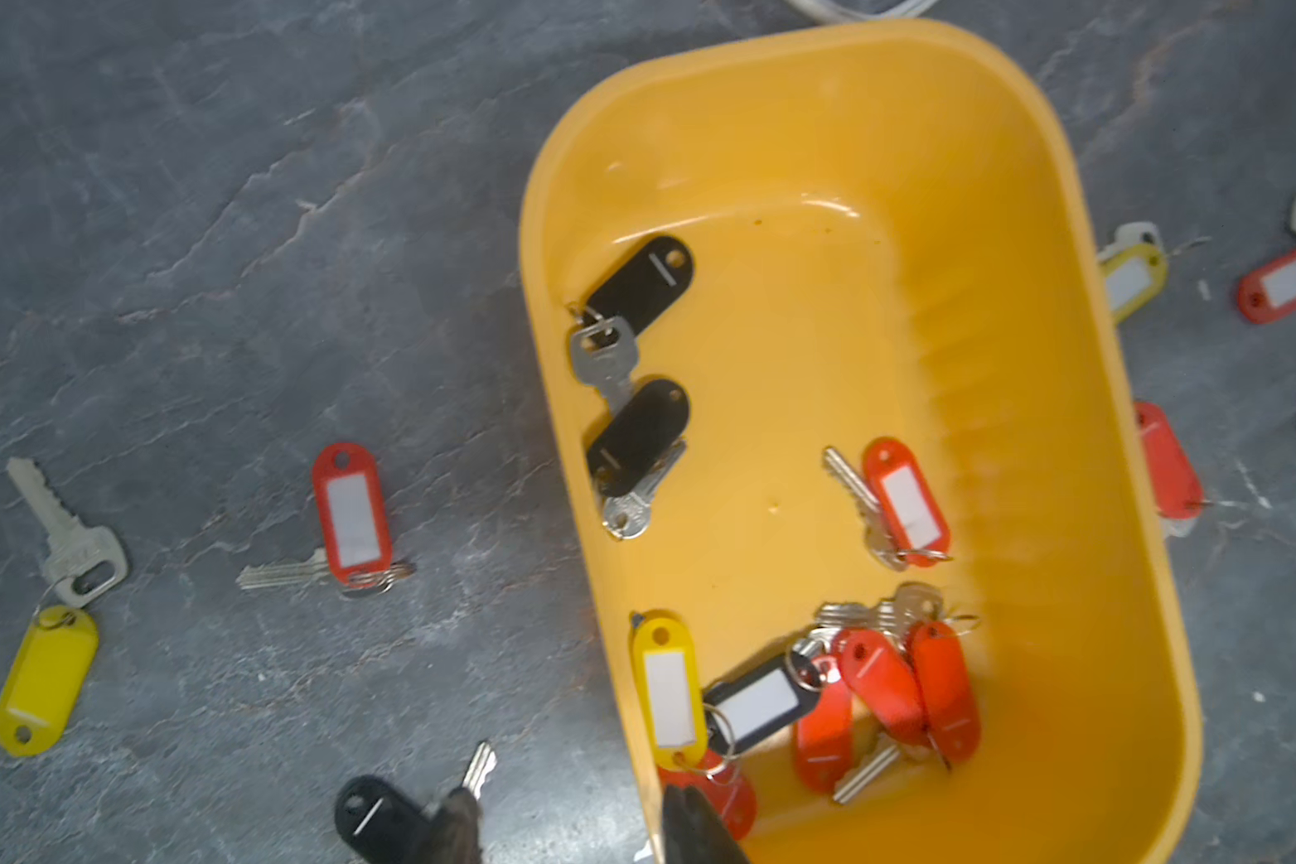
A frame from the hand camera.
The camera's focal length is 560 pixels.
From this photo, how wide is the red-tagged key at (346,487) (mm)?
~22 millimetres
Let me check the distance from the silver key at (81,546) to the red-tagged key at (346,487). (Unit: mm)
~91 millimetres
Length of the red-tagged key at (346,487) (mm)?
~47 millimetres
